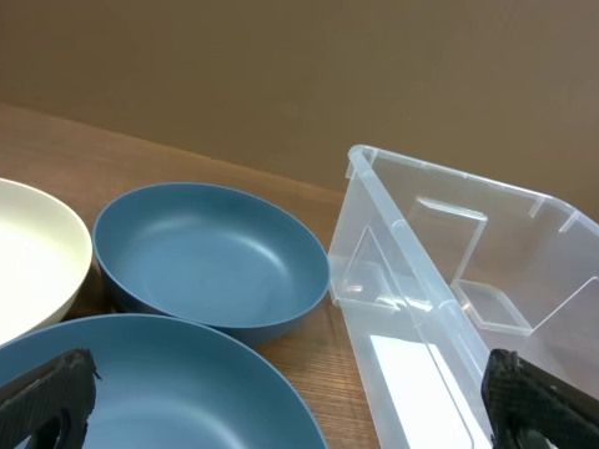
the surface at <558, 314> vs the surface at <199, 289>, which is further away
surface at <558, 314>
Please verify whether the lens is less than 250 mm from the surface at <70, 75>.
nope
How far off is the surface at <199, 289> from the surface at <275, 139>? Report lengths in millimeters. Just the number.
303
Could you check which is nearer to the camera, the surface at <246, 337> or the surface at <270, 211>?
surface at <246, 337>
How far is the surface at <517, 384> from where the picture was taken? Report lengths in millimeters. Just the number.
82
How long would a straight line from the surface at <270, 211> to the surface at <246, 337> be? Report lengths in millimeters. Just the number.
169
What's the distance to the surface at <275, 139> from the camera position? Report lengths in millimeters. Just the number.
590
